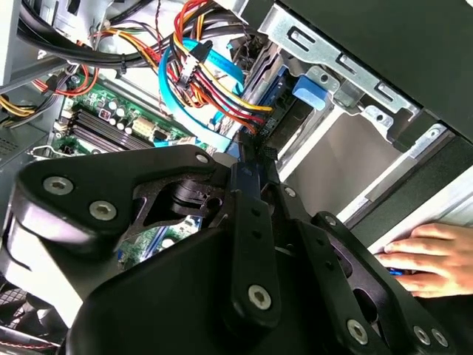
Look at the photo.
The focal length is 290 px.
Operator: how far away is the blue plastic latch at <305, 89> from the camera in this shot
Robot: 140 mm
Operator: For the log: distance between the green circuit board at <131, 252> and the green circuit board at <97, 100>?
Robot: 228 mm
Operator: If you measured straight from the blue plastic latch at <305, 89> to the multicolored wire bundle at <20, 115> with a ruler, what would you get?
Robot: 270 mm
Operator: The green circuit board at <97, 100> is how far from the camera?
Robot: 304 mm
